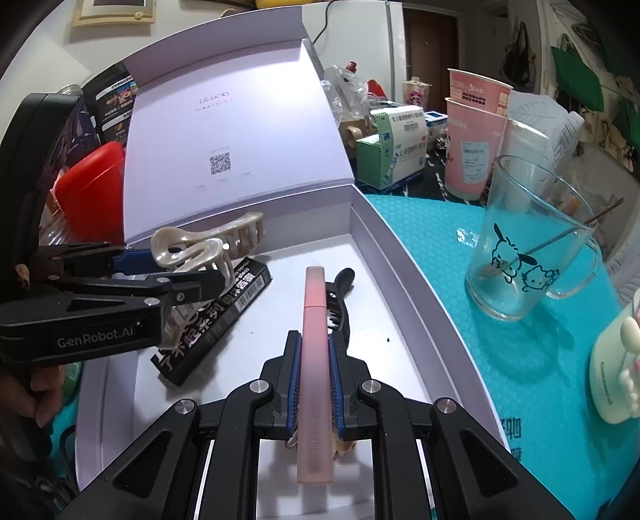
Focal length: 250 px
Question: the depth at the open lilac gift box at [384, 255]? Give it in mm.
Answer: The camera is 169 mm from the open lilac gift box at [384, 255].

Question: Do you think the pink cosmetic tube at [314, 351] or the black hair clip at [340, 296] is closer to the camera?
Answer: Should be the pink cosmetic tube.

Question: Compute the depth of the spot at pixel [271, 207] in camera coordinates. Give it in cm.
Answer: Roughly 19.9 cm from the viewpoint.

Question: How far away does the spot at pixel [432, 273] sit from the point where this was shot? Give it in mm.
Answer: Around 196 mm.

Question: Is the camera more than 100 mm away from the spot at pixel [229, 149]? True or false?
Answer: true

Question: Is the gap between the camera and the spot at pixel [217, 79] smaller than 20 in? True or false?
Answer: true

